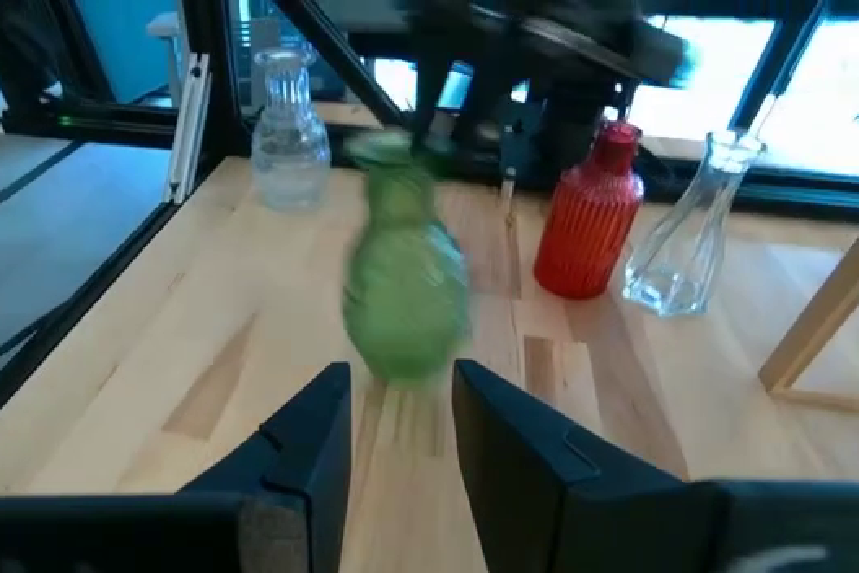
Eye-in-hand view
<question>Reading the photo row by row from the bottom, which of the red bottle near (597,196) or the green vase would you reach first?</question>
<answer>the green vase</answer>
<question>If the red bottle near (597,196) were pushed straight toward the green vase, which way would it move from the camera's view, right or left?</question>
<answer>left</answer>
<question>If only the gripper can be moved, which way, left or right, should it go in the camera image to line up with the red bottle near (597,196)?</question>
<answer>right</answer>
